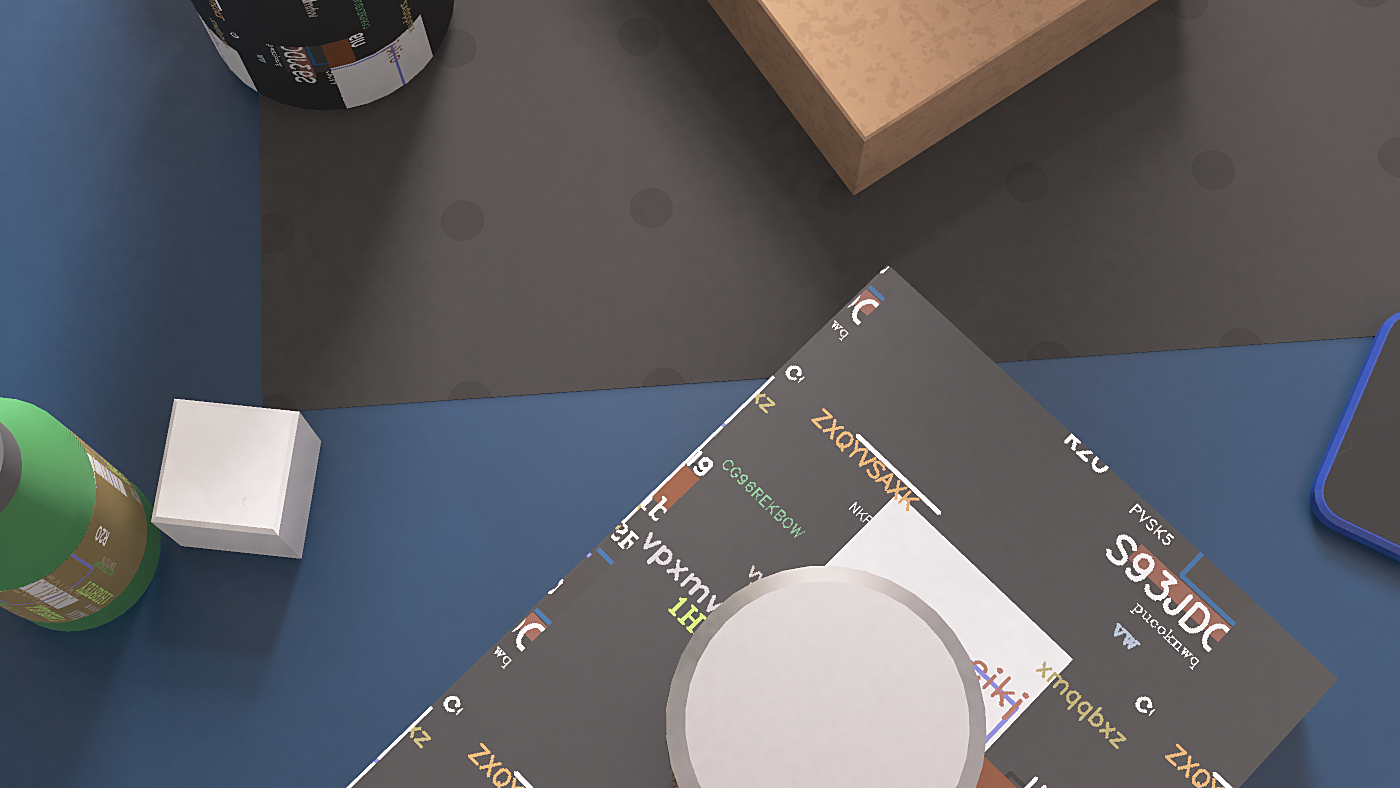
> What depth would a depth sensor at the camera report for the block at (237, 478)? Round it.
The block at (237, 478) sits about 0.53 m away.
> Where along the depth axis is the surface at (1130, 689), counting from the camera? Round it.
The camera is 0.52 m from the surface at (1130, 689).
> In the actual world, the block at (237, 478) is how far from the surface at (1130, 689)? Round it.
Roughly 0.25 m in a straight line.
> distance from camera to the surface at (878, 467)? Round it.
0.54 m from the camera.
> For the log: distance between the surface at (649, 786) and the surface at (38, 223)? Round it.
0.25 m
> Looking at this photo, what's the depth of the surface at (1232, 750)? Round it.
Somewhere near 0.52 m.
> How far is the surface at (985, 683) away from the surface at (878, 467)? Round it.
It comes to 0.07 m.
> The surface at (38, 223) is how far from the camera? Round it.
It's about 0.59 m away.
